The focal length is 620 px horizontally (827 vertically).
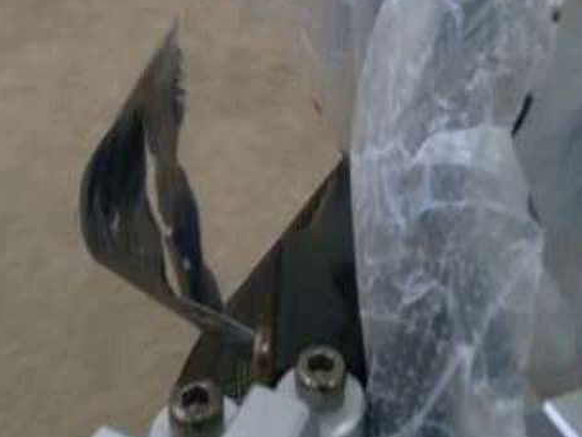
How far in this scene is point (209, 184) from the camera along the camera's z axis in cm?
52.7

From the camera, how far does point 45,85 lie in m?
0.523

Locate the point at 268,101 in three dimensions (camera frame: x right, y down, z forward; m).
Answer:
(-0.020, -0.081, 0.581)

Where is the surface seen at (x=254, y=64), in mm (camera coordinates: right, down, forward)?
(-34, -109, 595)

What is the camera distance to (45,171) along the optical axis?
0.492 meters

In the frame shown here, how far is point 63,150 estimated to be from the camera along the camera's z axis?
0.503m

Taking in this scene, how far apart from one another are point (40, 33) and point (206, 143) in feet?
0.519

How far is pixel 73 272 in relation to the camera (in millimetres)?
467

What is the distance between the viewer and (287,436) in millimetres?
85

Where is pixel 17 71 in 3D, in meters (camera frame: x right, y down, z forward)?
(-0.224, -0.090, 0.521)

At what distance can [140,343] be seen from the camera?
1.508 feet

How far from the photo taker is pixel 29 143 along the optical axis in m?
0.499

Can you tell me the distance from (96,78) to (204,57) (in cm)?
9.8

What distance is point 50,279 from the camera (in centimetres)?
46.1

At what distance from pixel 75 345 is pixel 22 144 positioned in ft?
0.442

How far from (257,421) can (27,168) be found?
1.478 feet
